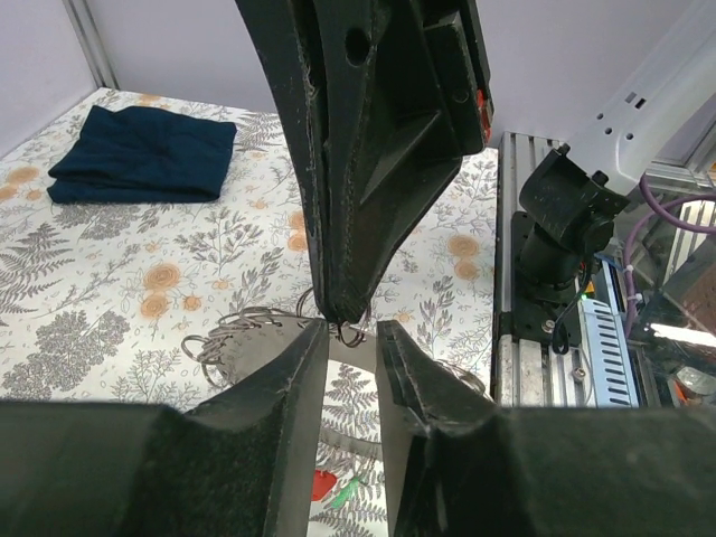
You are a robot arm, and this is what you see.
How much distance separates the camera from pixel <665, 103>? 13.8 inches
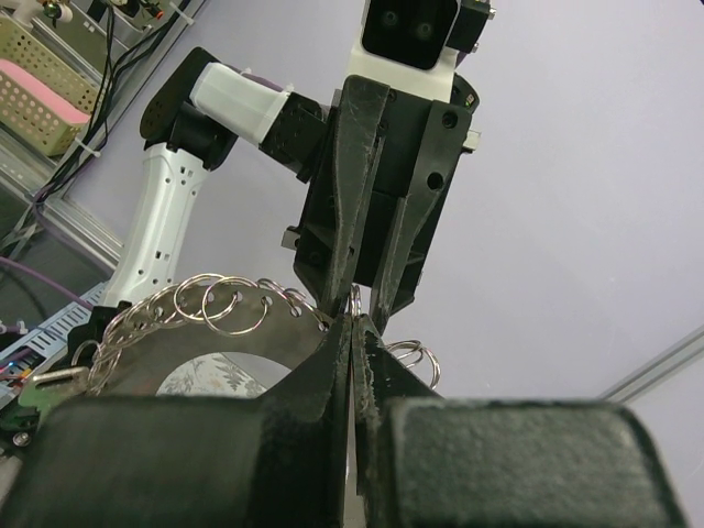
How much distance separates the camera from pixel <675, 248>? 29.3 inches
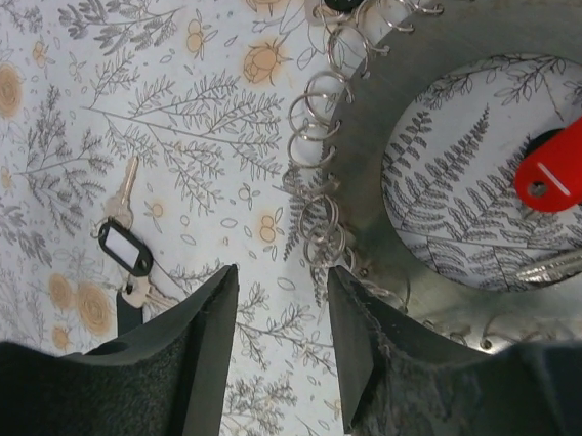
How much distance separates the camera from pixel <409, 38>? 6.2 inches
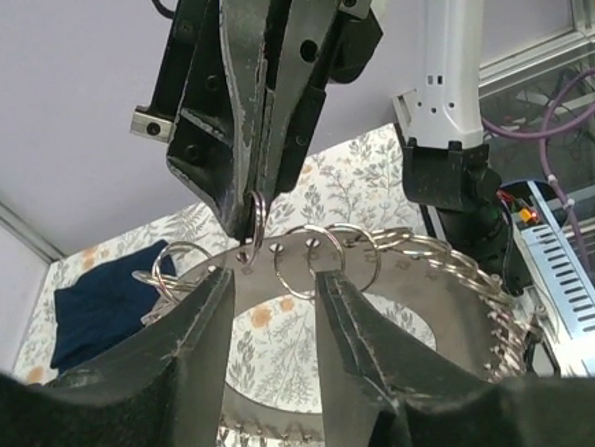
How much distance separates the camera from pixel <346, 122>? 35.5 inches
